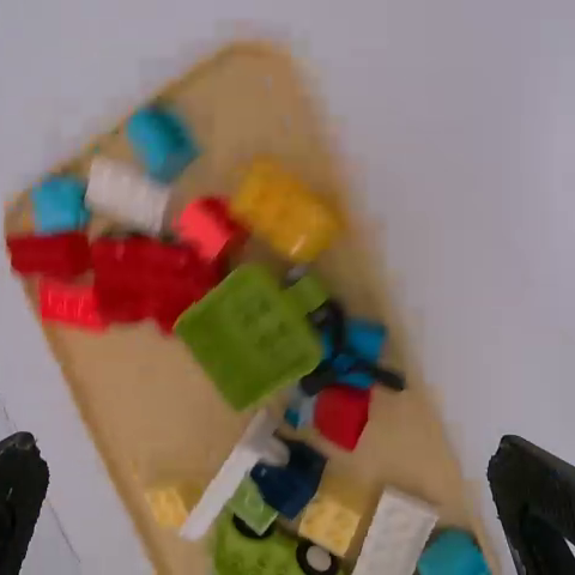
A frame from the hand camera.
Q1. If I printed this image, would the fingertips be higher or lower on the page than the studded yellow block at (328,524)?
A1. higher

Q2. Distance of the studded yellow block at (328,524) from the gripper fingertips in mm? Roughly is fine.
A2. 229 millimeters

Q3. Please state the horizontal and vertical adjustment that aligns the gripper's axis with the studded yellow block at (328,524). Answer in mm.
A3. right by 41 millimeters, then down by 186 millimeters

